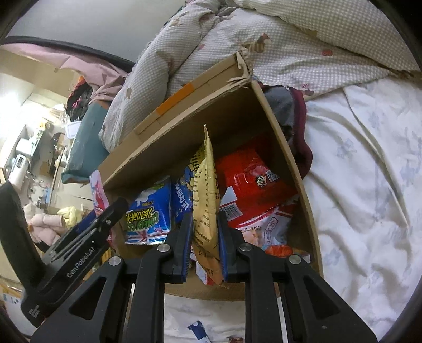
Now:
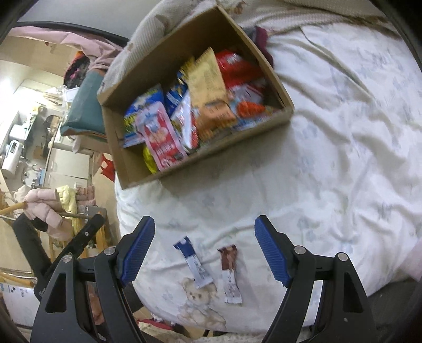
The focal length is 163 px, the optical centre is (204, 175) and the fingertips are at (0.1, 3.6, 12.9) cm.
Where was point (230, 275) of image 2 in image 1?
out of view
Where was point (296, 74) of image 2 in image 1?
[334, 178]
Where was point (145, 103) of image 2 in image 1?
[149, 200]
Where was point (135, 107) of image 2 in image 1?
[138, 203]
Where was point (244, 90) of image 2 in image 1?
[272, 218]
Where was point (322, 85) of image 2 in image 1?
[361, 199]
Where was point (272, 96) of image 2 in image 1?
[302, 220]
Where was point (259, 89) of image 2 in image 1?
[289, 209]
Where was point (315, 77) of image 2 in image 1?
[355, 187]
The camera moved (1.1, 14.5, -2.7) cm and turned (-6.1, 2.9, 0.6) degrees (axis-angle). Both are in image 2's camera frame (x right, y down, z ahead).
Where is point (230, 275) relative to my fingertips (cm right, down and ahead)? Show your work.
Match in image 1: out of view, so can't triangulate
Depth by eye ≈ 19.5 cm
Right of the camera ≈ 3.6 cm
Down from the camera ≈ 13.9 cm
Offset = (right, down, depth) − fingertips = (3.6, 13.9, 19.5) − (0.1, 3.6, 12.9) = (3.5, 10.3, 6.6) cm
Between the fingers? no
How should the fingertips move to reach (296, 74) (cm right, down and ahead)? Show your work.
Match in image 1: (334, 178)
Lens distortion: too large to triangulate
Depth by eye ≈ 19.0 cm
Right of the camera ≈ 14.5 cm
Down from the camera ≈ -16.0 cm
Offset = (right, down, depth) − fingertips = (14.5, -16.0, 19.0) − (0.1, 3.6, 12.9) = (14.4, -19.6, 6.1) cm
Between the fingers? no
